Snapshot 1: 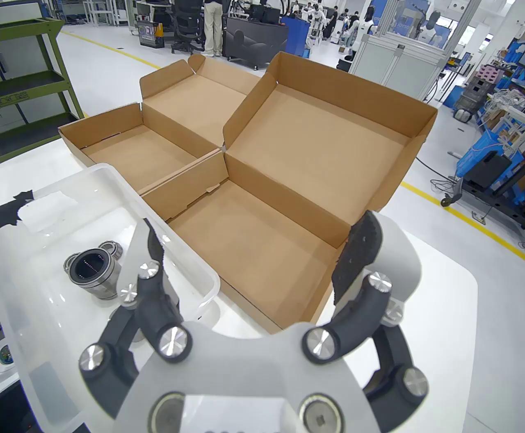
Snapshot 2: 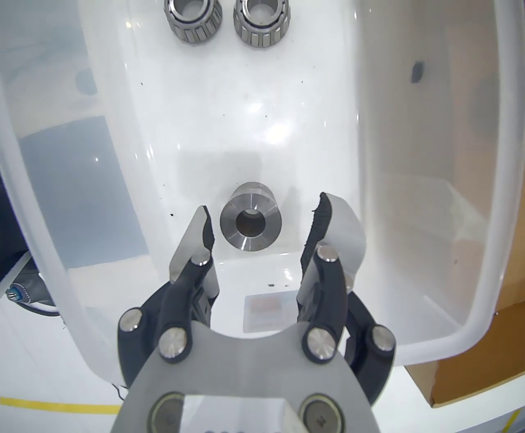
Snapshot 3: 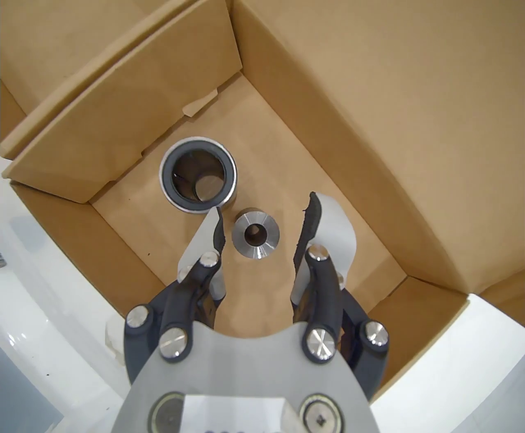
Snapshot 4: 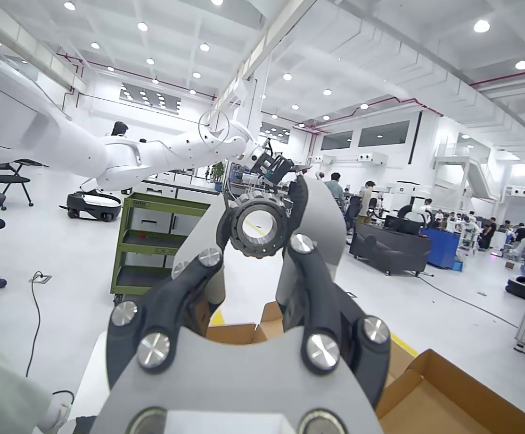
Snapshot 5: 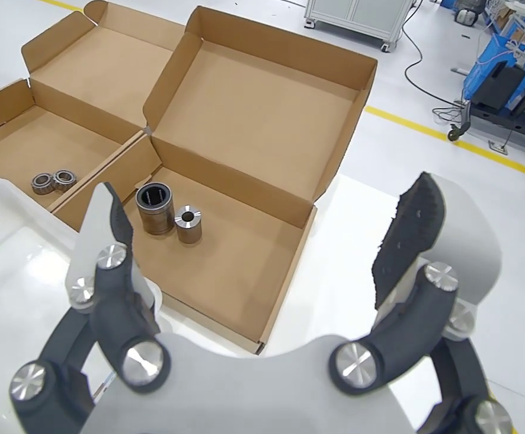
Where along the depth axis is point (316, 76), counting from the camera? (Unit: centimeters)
44.5 cm
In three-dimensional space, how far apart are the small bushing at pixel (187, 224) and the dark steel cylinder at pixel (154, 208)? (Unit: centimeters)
5.2 cm
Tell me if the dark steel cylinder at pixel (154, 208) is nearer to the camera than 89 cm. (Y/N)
Y
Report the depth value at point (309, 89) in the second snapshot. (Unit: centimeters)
14.3 cm
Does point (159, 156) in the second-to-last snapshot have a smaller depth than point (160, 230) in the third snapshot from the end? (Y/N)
N
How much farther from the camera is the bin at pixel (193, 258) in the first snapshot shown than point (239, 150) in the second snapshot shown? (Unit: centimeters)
9.3 cm
